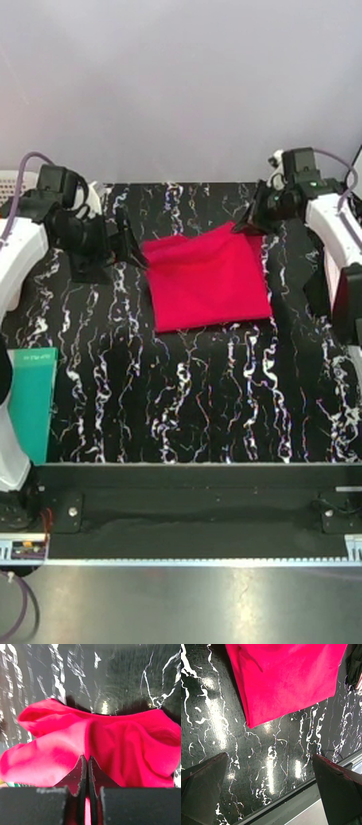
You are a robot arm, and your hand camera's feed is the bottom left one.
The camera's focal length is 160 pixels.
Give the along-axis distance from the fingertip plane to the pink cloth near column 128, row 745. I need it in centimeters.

2.4 centimeters

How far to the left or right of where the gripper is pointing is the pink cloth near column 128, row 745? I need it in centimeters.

right: 4.4 centimeters

